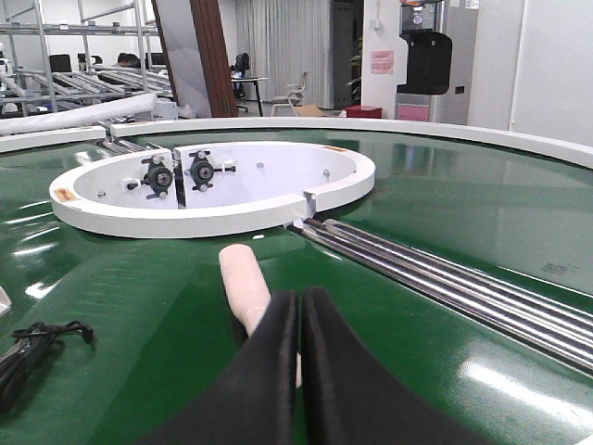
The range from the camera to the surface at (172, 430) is 6 centimeters.
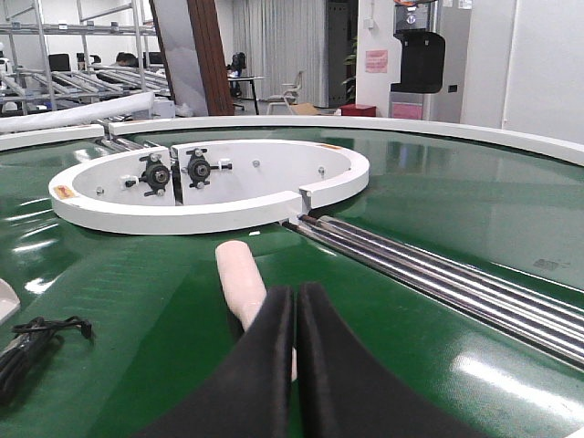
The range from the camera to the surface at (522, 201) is 81 centimeters.
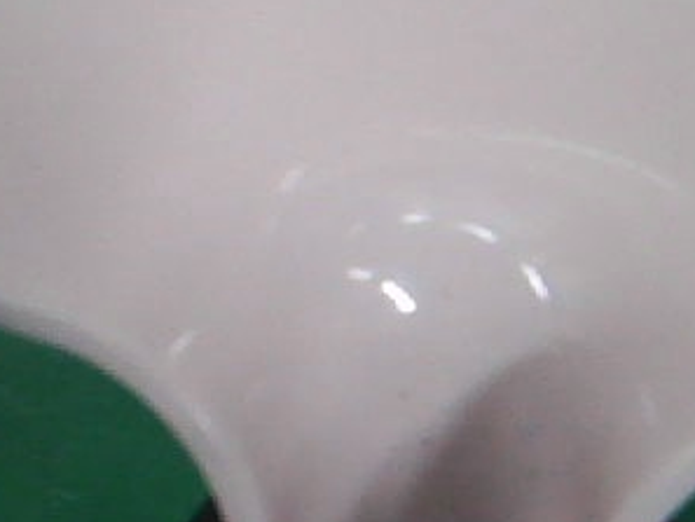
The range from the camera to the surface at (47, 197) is 12 centimeters.
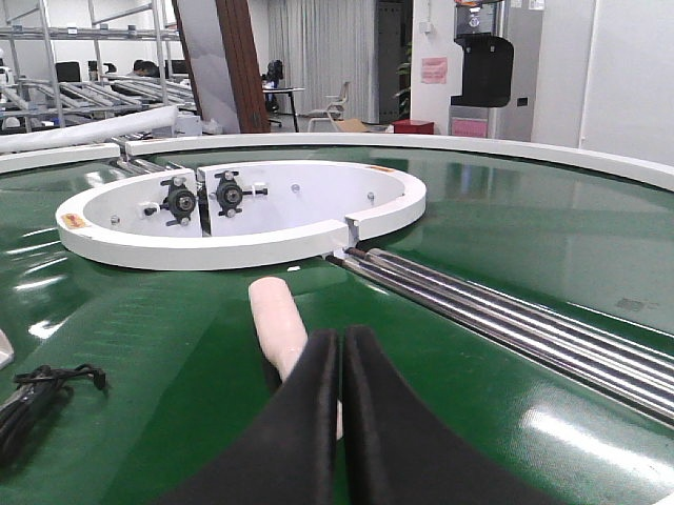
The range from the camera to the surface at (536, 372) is 45 centimeters.
